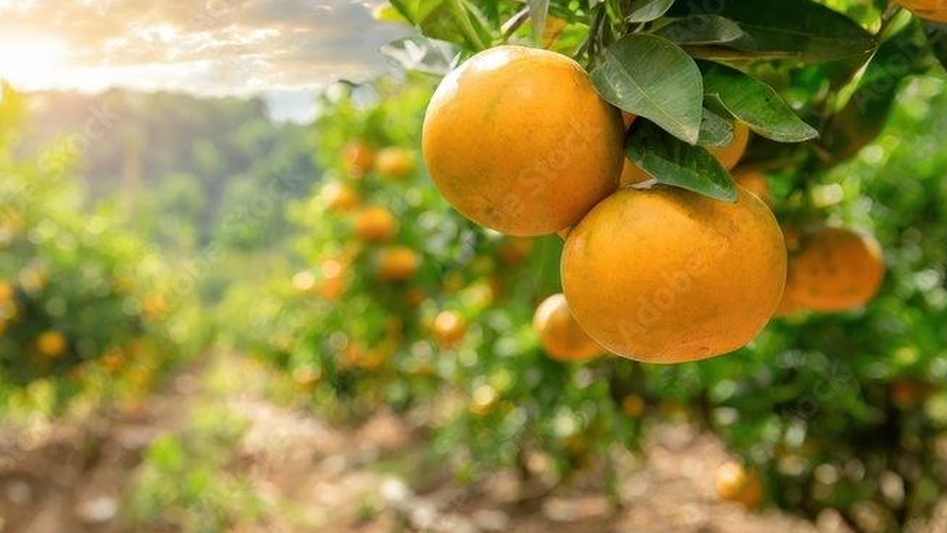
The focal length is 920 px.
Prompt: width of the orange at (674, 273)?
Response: ~7.3 cm

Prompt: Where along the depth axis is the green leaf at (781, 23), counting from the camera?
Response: ~34.1 cm

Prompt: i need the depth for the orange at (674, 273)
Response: ~29.2 cm

